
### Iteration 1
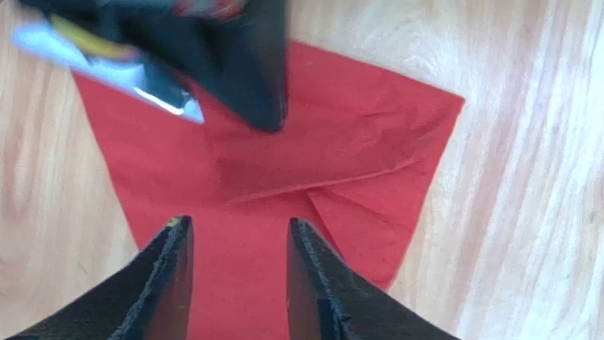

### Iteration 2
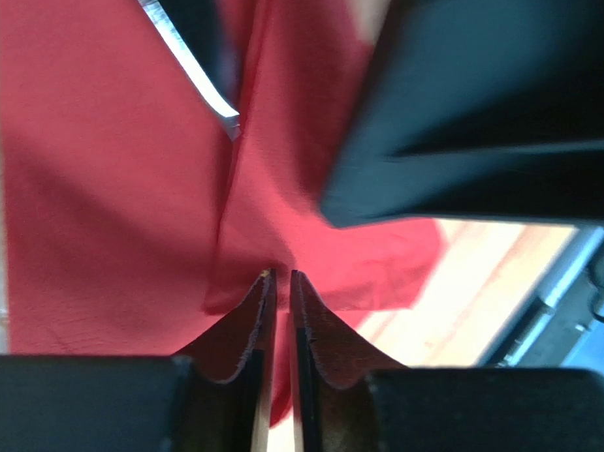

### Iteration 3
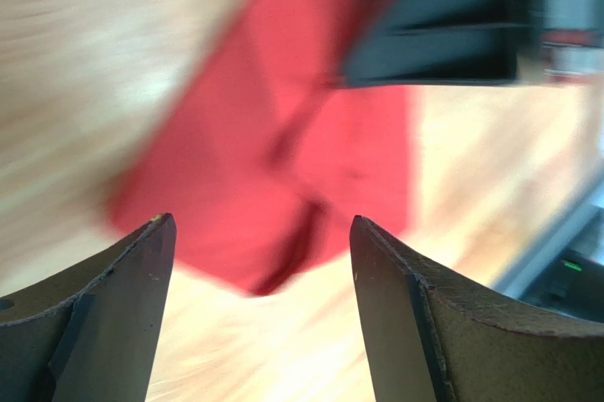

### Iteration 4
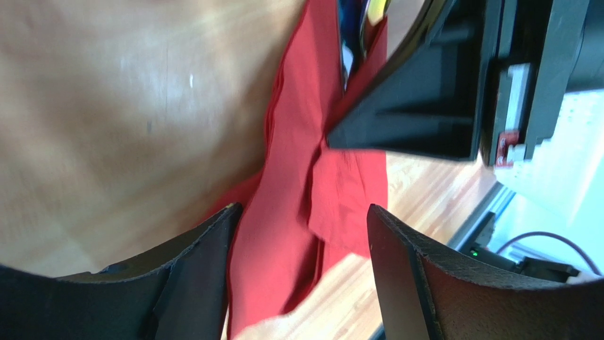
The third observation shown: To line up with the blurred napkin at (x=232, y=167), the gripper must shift left.
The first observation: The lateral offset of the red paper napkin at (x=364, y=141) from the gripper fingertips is 5.7 cm to the right.
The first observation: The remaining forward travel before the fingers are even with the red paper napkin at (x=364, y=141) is 10.7 cm.
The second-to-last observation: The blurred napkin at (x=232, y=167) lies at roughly 19.2 cm from the camera.
